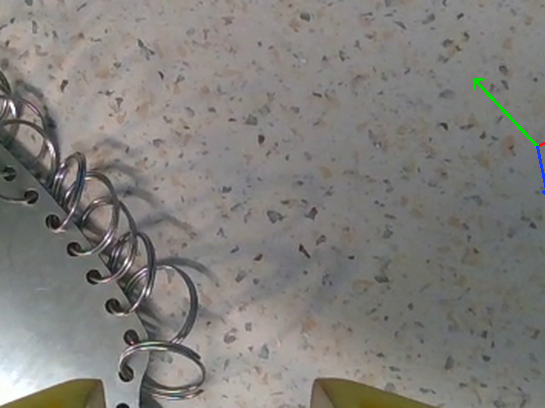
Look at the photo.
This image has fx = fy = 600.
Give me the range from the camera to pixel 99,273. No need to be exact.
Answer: Its depth is about 16 centimeters.
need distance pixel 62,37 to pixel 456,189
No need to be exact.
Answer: approx 12 centimeters
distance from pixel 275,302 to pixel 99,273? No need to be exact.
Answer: Roughly 5 centimeters.
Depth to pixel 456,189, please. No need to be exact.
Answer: Depth: 16 centimeters.
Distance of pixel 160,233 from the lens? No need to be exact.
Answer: 16 centimeters, roughly.
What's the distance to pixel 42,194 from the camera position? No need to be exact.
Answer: 16 centimeters, roughly.
